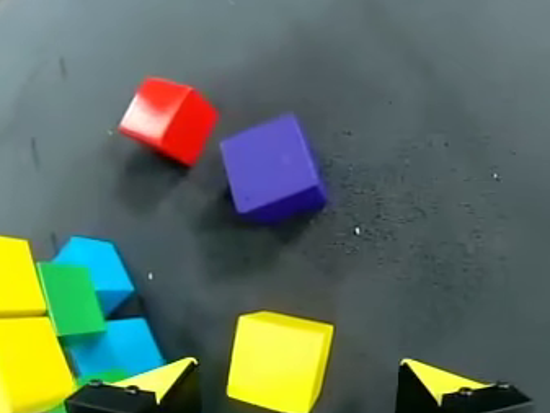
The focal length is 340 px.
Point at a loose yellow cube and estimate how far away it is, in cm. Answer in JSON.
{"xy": [279, 363], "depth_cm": 11.1}
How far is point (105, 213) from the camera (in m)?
0.172
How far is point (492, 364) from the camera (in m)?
0.121
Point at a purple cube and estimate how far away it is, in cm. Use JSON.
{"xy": [273, 167], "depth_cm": 12.1}
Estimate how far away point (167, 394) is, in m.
0.079
